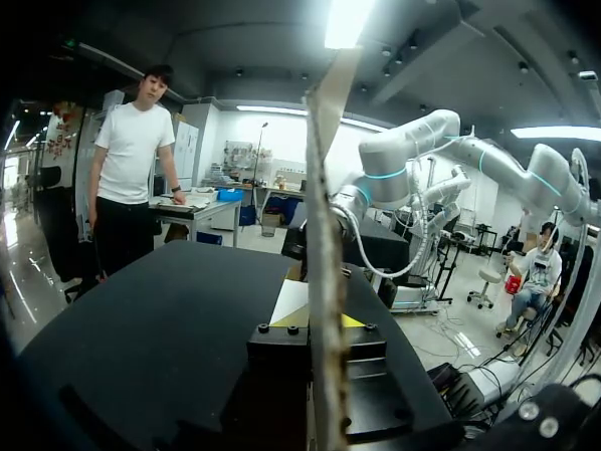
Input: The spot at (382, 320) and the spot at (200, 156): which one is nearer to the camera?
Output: Should be the spot at (382, 320).
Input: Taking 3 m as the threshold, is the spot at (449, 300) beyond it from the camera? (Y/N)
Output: N.
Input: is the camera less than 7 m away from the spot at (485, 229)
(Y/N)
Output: Y.
